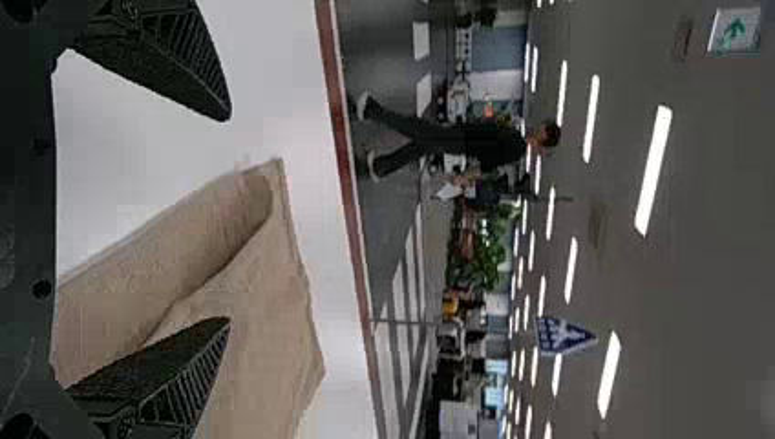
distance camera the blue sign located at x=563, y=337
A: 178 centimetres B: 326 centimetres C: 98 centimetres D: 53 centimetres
B: 326 centimetres
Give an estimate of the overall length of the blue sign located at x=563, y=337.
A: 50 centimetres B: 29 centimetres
A: 50 centimetres
